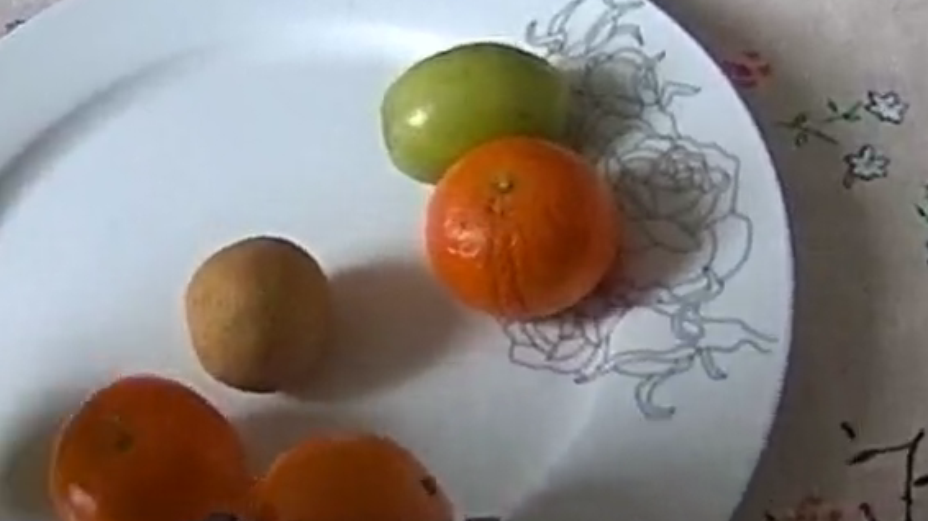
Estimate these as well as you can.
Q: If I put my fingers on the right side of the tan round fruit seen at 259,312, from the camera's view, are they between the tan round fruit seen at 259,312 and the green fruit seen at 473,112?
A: Yes.
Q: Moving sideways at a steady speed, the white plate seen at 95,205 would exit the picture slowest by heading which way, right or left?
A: Right.
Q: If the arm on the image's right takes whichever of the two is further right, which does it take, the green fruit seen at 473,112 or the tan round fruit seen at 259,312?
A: The green fruit.
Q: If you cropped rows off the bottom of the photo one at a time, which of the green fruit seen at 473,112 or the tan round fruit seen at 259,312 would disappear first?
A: The tan round fruit.
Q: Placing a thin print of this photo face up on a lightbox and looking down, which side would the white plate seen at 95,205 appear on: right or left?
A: Left.
